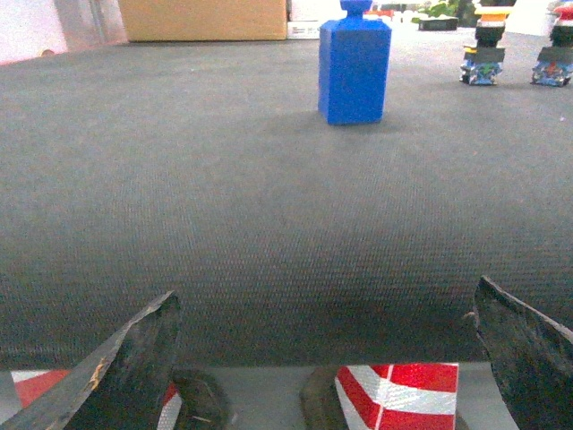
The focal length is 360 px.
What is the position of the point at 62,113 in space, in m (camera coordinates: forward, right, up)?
(0.345, -0.223, 0.106)

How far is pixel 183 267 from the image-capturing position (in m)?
0.161

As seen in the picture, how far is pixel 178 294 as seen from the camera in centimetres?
15.6

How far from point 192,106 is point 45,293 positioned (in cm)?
24.7

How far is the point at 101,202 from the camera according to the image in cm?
19.5

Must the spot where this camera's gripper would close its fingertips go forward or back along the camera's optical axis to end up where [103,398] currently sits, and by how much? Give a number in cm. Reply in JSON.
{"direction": "back", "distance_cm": 3.4}

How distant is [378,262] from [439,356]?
5.3 centimetres

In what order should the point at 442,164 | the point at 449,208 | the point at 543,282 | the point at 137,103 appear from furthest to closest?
the point at 137,103 → the point at 442,164 → the point at 449,208 → the point at 543,282

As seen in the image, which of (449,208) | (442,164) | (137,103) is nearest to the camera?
(449,208)

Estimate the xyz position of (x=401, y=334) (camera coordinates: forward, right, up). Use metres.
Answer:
(0.156, 0.046, -0.048)

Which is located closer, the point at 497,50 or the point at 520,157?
the point at 520,157

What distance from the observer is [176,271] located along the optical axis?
160 mm

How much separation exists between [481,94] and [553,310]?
0.298m

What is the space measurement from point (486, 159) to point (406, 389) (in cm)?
51.9

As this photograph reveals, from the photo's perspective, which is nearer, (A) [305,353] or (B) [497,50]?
(A) [305,353]

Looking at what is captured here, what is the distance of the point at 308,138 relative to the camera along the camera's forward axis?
0.877 feet

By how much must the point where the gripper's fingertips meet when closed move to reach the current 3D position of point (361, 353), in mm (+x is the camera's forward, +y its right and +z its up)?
(63, 21, -36)

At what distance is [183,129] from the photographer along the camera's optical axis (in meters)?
0.293

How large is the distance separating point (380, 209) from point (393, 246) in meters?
0.027

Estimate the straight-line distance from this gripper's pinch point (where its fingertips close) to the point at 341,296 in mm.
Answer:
56

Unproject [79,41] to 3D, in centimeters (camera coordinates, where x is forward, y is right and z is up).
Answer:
(94.1, -56.2, 47.7)

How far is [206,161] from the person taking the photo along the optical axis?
23.4 centimetres

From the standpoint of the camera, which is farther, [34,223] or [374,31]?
[374,31]

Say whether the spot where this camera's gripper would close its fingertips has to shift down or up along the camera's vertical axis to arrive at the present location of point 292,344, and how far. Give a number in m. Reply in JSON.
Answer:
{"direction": "down", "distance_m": 0.030}

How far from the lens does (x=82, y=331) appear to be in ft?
0.516

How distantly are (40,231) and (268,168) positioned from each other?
12.4 centimetres

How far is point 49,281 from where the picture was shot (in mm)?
161
